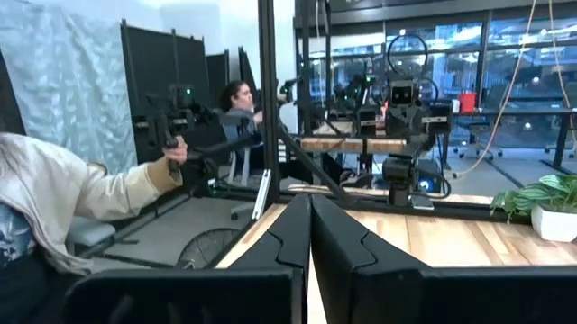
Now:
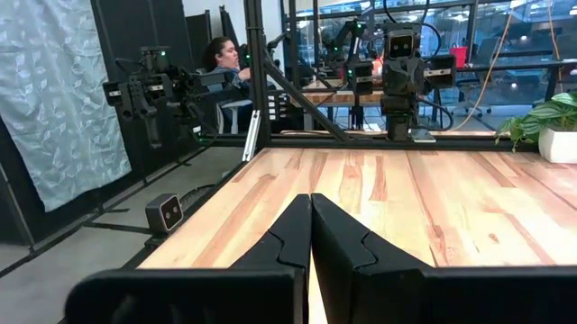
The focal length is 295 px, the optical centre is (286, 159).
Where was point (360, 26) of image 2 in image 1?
[369, 79]
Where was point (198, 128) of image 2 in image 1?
[213, 180]
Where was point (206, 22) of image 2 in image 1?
[224, 62]
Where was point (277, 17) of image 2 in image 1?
[291, 59]
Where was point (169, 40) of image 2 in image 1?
[188, 80]
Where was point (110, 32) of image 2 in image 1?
[136, 73]
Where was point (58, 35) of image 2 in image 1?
[90, 77]
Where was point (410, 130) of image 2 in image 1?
[410, 197]
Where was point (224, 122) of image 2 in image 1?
[237, 160]
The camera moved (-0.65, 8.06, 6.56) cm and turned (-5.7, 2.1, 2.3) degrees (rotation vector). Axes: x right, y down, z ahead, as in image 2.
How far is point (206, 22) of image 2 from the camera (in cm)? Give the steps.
In image 1: (224, 62)
Lens distortion: small
With the camera's turn undone = (224, 62) rotated by (5.7, -2.1, -2.3) degrees = (205, 30)
Parallax in y = 30 − 22 = 8 px, too small to triangulate
Estimated depth ≈ 366.8 cm
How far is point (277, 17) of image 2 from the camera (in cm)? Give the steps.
In image 1: (291, 59)
Lens distortion: small
With the camera's turn undone = (291, 59) rotated by (5.7, -2.1, -2.3) degrees = (275, 25)
Parallax in y = 25 − 17 = 8 px, too small to triangulate
Estimated depth ≈ 437.7 cm
